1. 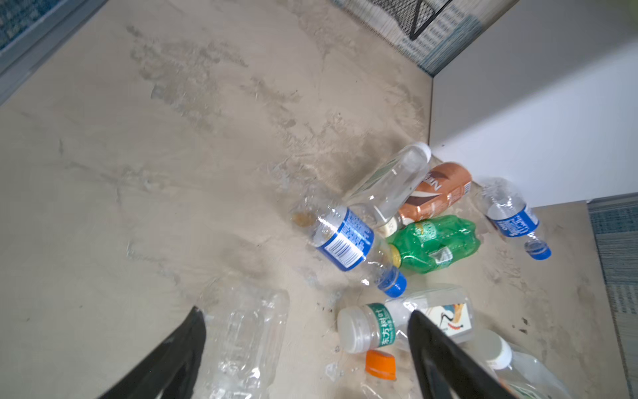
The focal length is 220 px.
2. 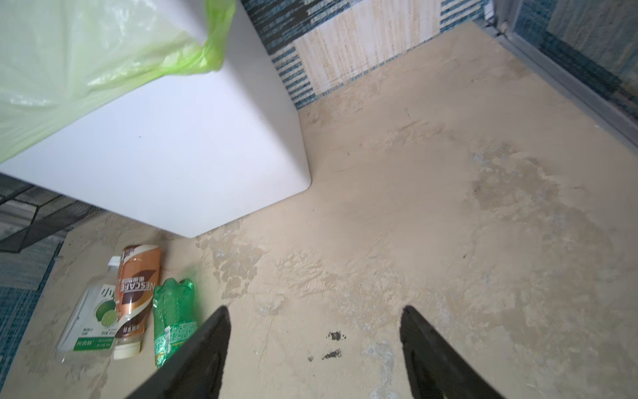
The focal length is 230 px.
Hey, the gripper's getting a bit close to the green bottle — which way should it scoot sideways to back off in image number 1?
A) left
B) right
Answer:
A
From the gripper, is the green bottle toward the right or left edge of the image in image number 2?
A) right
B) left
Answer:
B
